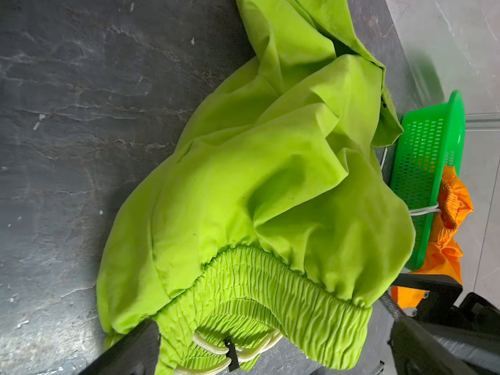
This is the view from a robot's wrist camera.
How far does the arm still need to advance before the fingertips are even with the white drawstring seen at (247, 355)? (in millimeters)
73
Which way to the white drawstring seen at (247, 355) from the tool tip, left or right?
left
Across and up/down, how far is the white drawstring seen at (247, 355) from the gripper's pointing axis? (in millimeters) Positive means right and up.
-25, -127
